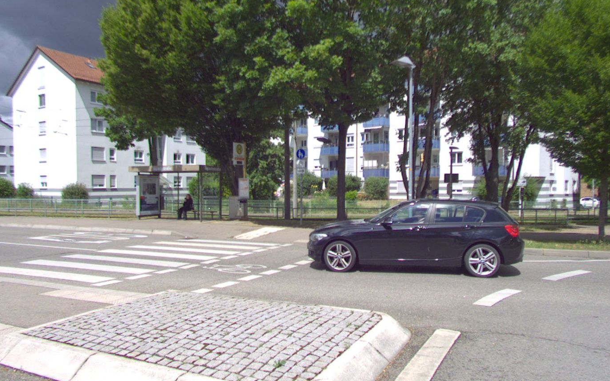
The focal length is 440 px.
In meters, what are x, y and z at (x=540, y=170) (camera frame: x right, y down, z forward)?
(20.20, -1.66, 38.19)

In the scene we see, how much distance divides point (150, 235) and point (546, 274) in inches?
506

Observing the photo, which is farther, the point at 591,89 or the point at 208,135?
the point at 208,135

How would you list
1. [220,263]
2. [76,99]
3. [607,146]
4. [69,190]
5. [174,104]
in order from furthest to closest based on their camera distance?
1. [76,99]
2. [69,190]
3. [174,104]
4. [607,146]
5. [220,263]

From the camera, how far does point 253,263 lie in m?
9.54

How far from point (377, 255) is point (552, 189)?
39759 millimetres

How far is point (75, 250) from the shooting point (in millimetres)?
12129

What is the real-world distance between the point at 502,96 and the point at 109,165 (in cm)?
3979

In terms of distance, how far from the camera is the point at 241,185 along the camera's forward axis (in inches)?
780

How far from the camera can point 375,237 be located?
8.75m

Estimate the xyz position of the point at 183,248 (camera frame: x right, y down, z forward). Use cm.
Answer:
(-338, 157, 1234)

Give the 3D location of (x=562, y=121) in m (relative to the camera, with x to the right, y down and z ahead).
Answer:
(6.93, -1.79, 11.99)

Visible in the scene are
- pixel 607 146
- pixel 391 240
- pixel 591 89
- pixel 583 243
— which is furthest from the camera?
pixel 591 89

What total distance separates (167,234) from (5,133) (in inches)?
2417

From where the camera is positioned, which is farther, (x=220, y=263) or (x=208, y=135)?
(x=208, y=135)

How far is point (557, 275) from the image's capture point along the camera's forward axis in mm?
8168

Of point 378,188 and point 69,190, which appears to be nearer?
point 69,190

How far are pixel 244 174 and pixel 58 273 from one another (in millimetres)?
11631

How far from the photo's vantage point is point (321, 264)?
9.62 metres

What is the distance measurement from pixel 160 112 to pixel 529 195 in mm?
31196

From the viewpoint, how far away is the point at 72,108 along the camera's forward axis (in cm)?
4262

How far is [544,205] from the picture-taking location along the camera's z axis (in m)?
39.7

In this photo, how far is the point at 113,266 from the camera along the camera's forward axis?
941 cm
